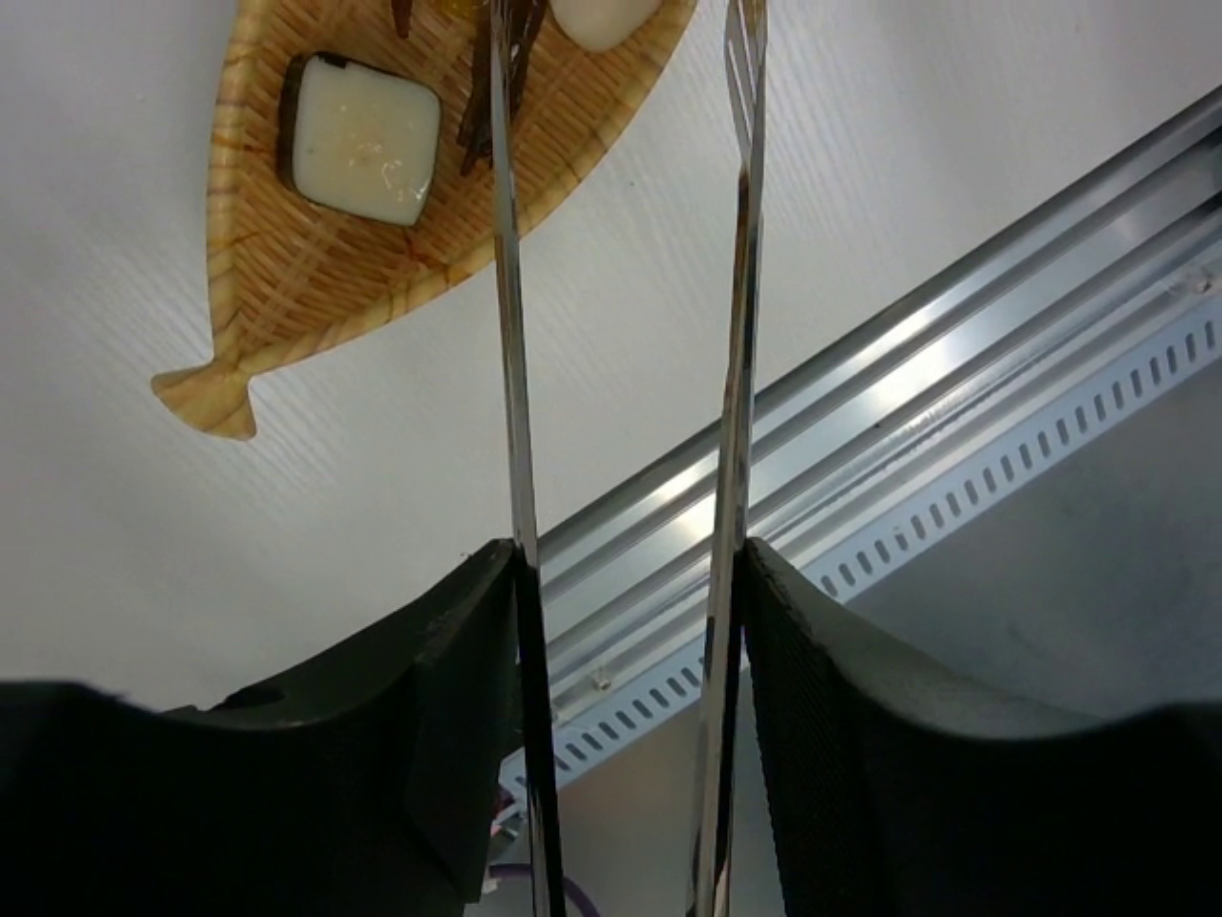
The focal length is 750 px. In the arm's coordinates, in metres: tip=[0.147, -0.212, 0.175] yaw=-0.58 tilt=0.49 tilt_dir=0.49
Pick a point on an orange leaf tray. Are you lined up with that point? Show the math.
Orange leaf tray: at (287, 268)
Spot straight below the gripper: (526, 333)
Offset right in the image ≈ -0.079 m
Offset up in the image ≈ 0.034 m
Image right, in the arm's axes = (cos(yaw), sin(yaw)) = (cos(-0.58), sin(-0.58)) = (0.836, -0.548)
Image up, in the arm's axes = (-sin(yaw), cos(yaw)) = (0.548, 0.836)
Move = offset right × image right + offset up × image up = -0.079 × (0.836, -0.548) + 0.034 × (0.548, 0.836) = (-0.047, 0.072) m
New position = tip + move = (0.147, -0.212) + (-0.047, 0.072) = (0.100, -0.140) m
Distance to move = √((-0.047)² + 0.072²) = 0.086 m
Lined up (within 0.02 m)? 0.086 ≥ 0.02, so no
